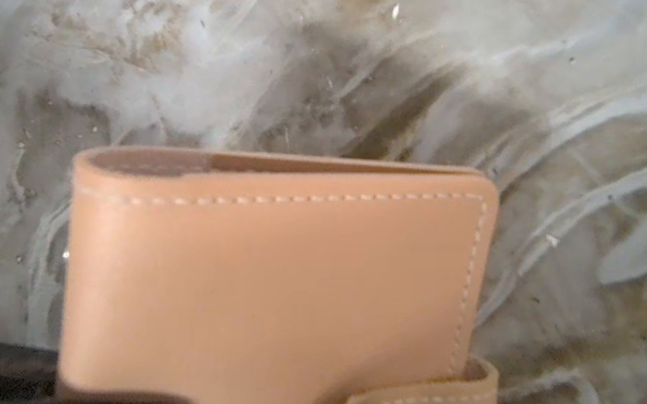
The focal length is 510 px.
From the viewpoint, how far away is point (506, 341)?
117mm

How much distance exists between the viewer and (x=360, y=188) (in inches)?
3.29

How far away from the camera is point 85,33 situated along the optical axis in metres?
0.147

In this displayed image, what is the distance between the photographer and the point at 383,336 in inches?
3.73

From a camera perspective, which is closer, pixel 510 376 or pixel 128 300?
pixel 128 300

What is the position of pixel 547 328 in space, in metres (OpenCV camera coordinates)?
(0.051, 0.026, 0.114)

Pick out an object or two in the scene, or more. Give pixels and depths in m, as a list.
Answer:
- closed card holder (266, 292): 0.087 m

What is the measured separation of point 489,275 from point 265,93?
0.228 ft

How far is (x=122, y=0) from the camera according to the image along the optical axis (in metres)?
0.143

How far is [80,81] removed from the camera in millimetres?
149

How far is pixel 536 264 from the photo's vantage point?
113 mm

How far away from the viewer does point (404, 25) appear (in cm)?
11.9

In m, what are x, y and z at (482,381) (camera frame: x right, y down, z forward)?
(0.033, 0.034, 0.105)

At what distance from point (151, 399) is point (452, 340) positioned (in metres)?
0.056

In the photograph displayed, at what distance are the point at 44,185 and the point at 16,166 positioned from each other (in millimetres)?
12

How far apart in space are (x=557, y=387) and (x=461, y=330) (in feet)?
0.104

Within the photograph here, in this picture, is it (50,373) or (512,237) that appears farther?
(512,237)

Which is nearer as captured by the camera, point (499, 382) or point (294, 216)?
point (294, 216)
